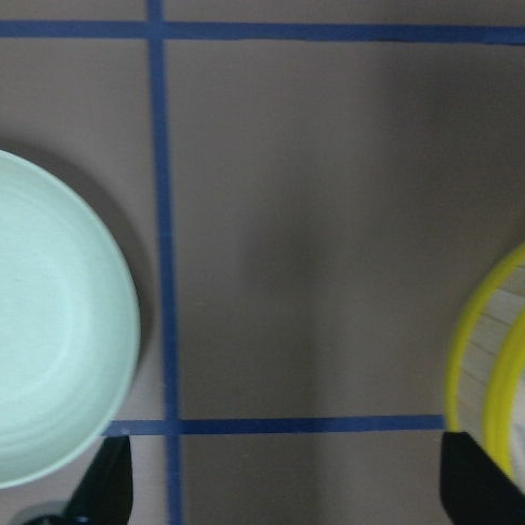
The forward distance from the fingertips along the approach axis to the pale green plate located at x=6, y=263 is 0.15 metres.
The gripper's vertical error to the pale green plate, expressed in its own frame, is 0.04 metres up.
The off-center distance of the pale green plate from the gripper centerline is 0.16 metres to the left.
